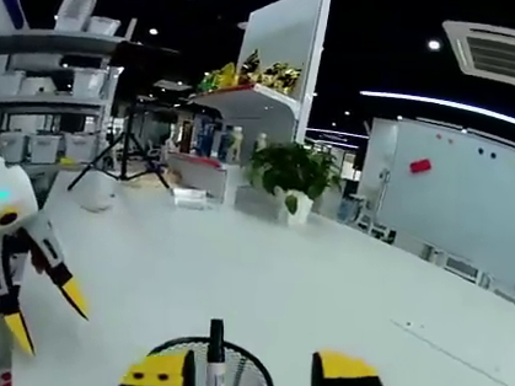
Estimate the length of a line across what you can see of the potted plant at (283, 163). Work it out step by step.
Actual span ≈ 26.7 cm
Edges: (266, 146), (316, 197)
Span in pixels = √((316 - 266)² + (197 - 146)²) = 71 px
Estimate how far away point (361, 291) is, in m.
0.522
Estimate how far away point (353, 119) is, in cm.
503.2
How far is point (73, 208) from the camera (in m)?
0.658
